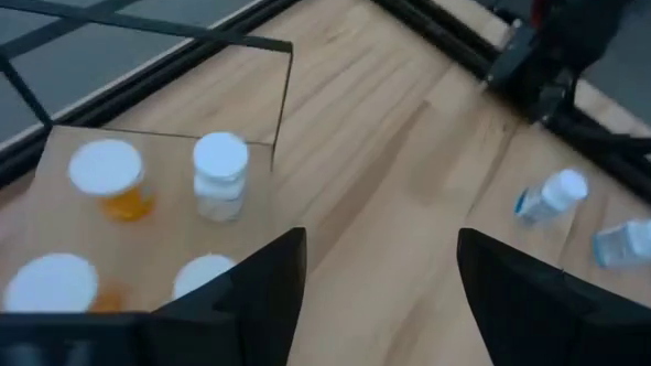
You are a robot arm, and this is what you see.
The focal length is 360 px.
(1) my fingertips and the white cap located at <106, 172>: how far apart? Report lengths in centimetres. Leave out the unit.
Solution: 23.8
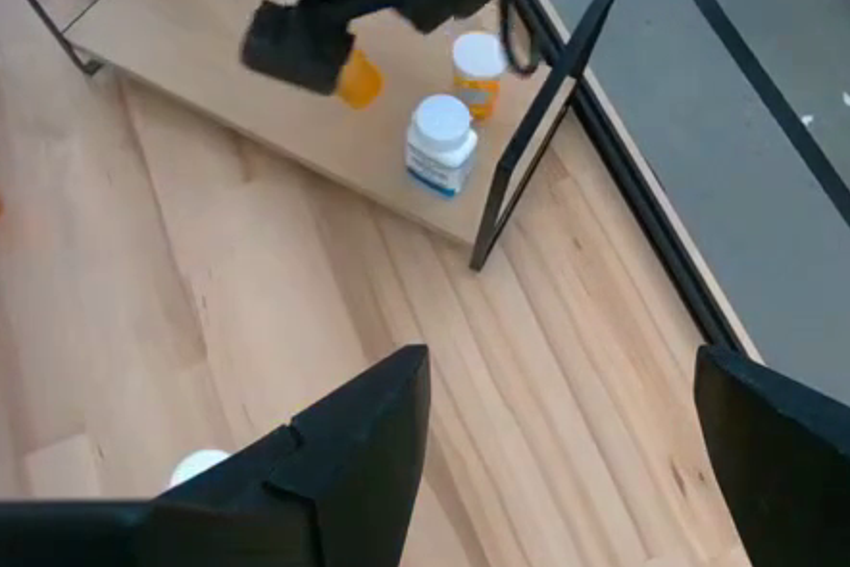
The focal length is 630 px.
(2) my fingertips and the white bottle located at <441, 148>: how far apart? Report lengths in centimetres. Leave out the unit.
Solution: 36.5
